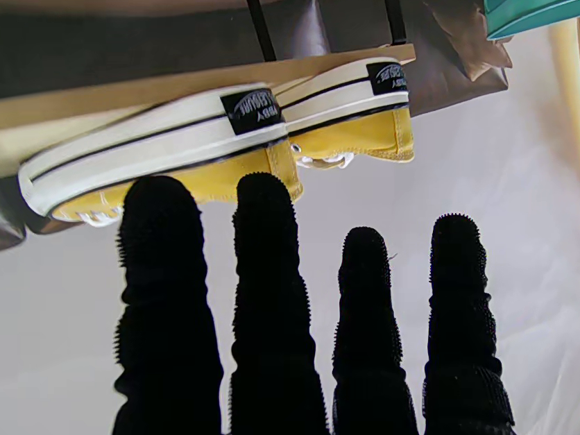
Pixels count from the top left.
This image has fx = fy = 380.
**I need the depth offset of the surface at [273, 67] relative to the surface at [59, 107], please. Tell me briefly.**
By about 4.5 cm.

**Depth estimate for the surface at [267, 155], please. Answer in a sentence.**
Its depth is about 20.5 cm.

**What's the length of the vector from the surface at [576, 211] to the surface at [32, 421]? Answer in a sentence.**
The distance is about 101.3 cm.

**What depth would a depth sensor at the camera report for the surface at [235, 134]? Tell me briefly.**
Maybe 19.8 cm.

